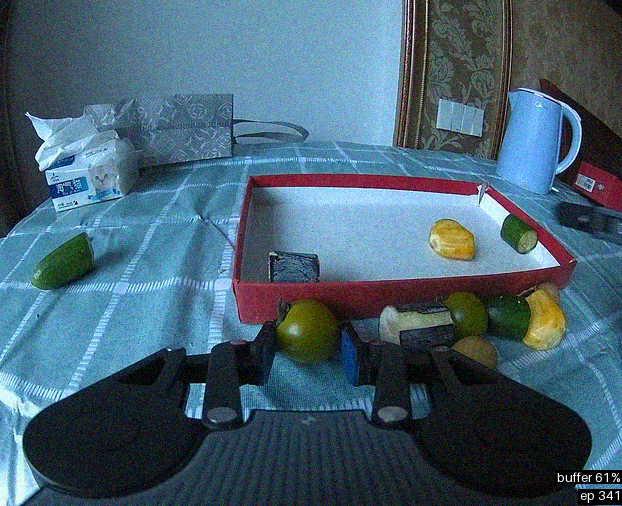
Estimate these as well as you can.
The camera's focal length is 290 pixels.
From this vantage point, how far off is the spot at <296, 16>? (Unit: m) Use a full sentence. Along the camera's viewing axis, the spot at <296, 16> is 0.56 meters out.
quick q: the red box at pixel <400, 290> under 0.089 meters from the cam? No.
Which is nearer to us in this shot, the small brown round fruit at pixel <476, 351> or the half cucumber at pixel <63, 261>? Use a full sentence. In this photo, of the small brown round fruit at pixel <476, 351> and the half cucumber at pixel <63, 261>, the one closer to the camera is the small brown round fruit.
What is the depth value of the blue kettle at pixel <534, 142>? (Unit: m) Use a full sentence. Measured from the camera, the blue kettle at pixel <534, 142> is 0.46 meters away.
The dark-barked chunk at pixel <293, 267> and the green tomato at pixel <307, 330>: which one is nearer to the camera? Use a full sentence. Between the dark-barked chunk at pixel <293, 267> and the green tomato at pixel <307, 330>, the one that comes first in depth is the green tomato.
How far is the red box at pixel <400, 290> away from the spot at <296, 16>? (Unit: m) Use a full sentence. distance from the red box at pixel <400, 290> to the spot at <296, 16> is roughly 0.75 meters
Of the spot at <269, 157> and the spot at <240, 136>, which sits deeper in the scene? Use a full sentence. For the spot at <269, 157> versus the spot at <240, 136>, the deeper object is the spot at <240, 136>.
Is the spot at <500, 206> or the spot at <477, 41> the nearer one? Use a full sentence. Weighing the spot at <500, 206> against the spot at <477, 41> for camera distance, the nearer is the spot at <500, 206>.
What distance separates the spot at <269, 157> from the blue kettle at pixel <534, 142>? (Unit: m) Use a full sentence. Between the spot at <269, 157> and the blue kettle at pixel <534, 142>, the distance is 0.57 meters.
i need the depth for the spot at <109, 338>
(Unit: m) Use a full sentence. Relative to the camera, the spot at <109, 338> sits at a depth of 0.16 meters.
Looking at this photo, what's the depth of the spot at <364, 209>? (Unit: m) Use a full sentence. The spot at <364, 209> is at a depth of 0.32 meters.
